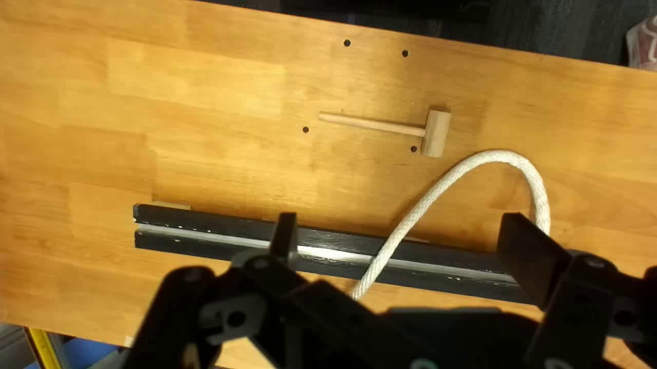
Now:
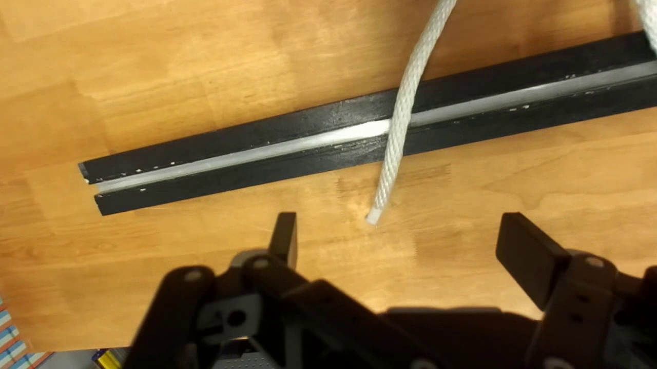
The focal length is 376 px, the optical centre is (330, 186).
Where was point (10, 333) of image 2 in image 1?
out of view
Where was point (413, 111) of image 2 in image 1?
[391, 257]
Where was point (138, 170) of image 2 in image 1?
[180, 226]
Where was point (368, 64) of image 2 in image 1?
[369, 206]
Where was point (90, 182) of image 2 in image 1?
[136, 221]
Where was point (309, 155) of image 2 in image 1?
[310, 260]
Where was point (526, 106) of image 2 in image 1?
[458, 279]
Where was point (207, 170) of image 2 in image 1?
[232, 244]
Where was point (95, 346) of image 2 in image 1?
[67, 332]
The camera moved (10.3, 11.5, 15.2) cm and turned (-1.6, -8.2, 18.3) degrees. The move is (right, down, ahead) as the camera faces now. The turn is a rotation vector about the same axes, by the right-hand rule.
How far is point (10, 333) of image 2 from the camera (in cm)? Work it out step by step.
Same point in image 1: out of view, so can't triangulate
Estimated depth ≈ 62.3 cm
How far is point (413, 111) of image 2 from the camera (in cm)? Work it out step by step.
Same point in image 1: (391, 257)
Lens distortion: small
With the camera's turn undone = (391, 257) rotated by (1.6, 8.2, -18.3) degrees = (465, 217)
Shift in y = 217 - 111 = 106 px
Pixels from centre = 217 - 186 = 31 px
Depth = (focal length · move down - pixels from centre · move ahead) / shift = (376 · 11.5 - 31 · 15.2) / 106 = (4324 - 471.2) / 106 = 3852.8 / 106 = 36.3 cm
